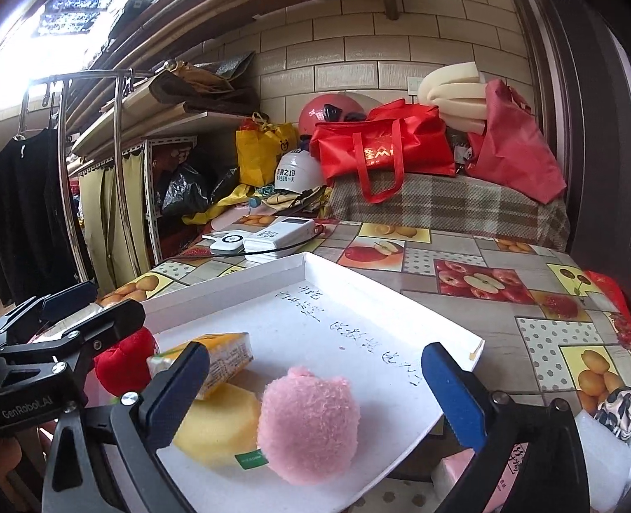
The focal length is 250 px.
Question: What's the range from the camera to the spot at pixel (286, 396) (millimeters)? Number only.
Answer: 125

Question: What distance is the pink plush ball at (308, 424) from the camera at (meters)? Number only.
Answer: 0.110

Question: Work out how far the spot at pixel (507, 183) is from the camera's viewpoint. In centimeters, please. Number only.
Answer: 51.5

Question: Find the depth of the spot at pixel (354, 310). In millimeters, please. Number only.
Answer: 279

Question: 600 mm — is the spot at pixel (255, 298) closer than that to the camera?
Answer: Yes.

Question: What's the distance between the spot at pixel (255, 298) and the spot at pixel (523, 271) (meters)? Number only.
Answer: 0.454

